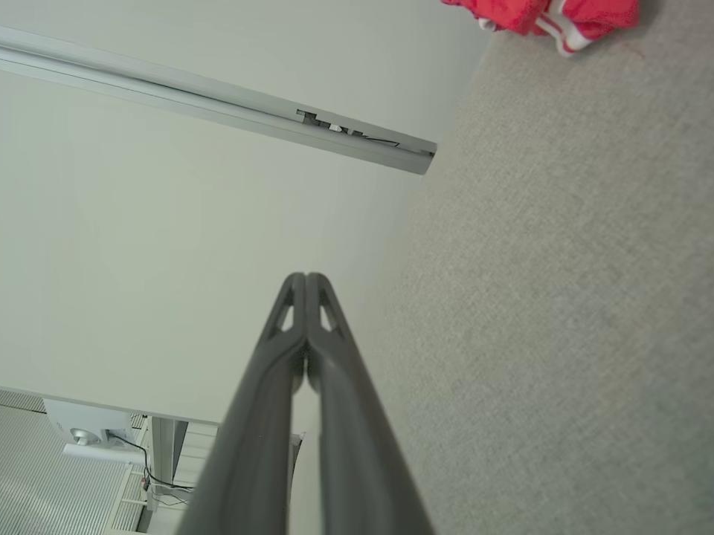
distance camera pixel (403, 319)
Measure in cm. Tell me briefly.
The distance between the lens and pixel (403, 319) is 35.0 cm.
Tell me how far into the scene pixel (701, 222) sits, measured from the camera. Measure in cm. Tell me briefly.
In camera coordinates, pixel (701, 222) has a depth of 14.0 cm.
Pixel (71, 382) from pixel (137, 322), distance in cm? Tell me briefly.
Straight-line distance, pixel (71, 382) to pixel (137, 322): 40.1 cm.
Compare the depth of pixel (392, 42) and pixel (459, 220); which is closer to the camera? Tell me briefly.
Comparing pixel (392, 42) with pixel (459, 220), the nearer to the camera is pixel (459, 220).
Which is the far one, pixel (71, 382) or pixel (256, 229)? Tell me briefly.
In this photo, of pixel (71, 382) and pixel (256, 229), the more distant one is pixel (71, 382).
